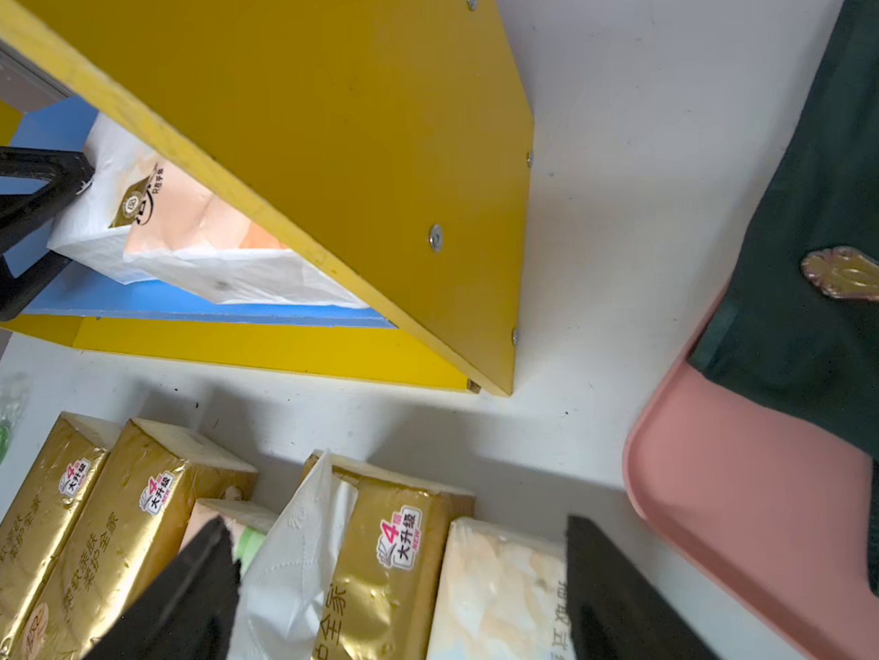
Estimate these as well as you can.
tool tip to the pink tray at pixel <743, 482> along axis	3.8 in
the iridescent spoon at pixel <843, 273> left or right of hand	right
forward gap from the fingertips along the approach axis to the iridescent spoon at pixel <843, 273>	5.6 in
the pink tray at pixel <743, 482> lateral side relative to the gripper	right
